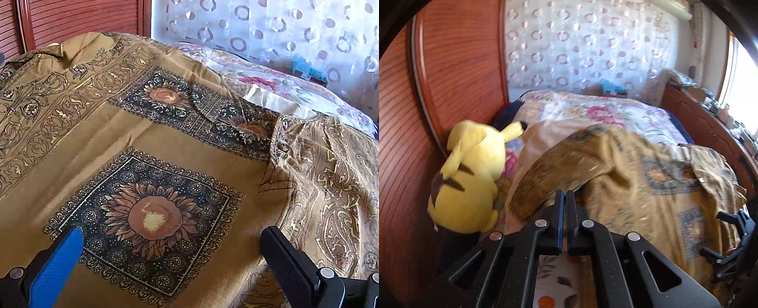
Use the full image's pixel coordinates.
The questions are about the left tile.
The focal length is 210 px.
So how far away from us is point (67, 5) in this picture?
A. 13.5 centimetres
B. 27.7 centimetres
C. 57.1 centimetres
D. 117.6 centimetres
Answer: C
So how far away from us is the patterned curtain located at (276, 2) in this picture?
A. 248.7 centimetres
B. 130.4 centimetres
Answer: B
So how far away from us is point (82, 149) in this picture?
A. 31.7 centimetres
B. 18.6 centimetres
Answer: B
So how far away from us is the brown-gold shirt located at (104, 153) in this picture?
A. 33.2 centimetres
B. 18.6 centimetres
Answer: B
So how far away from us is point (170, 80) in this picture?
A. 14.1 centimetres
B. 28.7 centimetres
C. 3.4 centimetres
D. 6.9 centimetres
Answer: B
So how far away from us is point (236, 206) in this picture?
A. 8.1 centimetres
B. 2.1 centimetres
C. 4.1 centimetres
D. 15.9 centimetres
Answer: D
